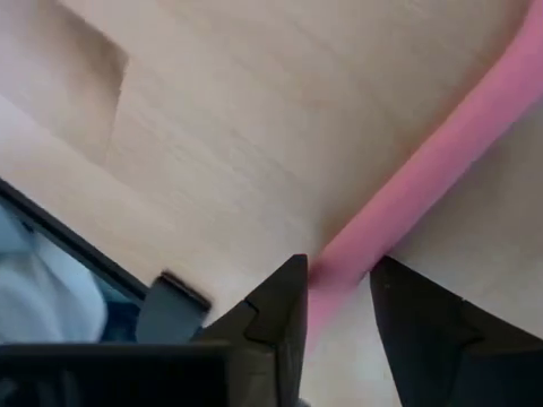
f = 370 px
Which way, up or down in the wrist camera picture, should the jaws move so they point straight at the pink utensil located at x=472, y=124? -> For pointing at the pink utensil located at x=472, y=124, the required shift in the wrist image is up.
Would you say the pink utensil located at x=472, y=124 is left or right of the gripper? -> Measured against the claw, the pink utensil located at x=472, y=124 lies right.
